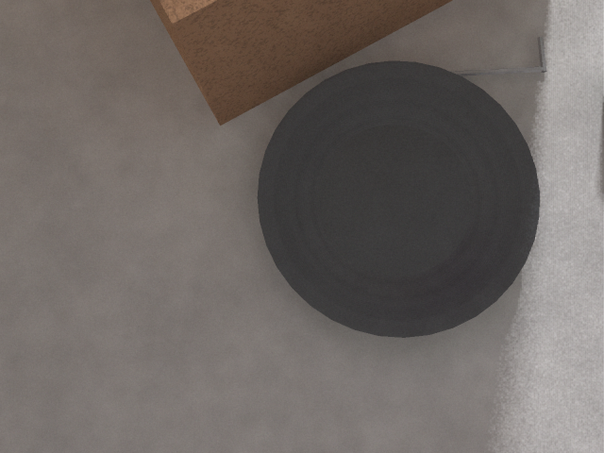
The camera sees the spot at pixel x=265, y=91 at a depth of 476 mm.
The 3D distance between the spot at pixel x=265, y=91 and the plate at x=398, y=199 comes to 126 mm.
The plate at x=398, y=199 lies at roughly 479 mm from the camera.
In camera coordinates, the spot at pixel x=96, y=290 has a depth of 476 mm.
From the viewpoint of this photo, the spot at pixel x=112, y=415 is 463 mm away.
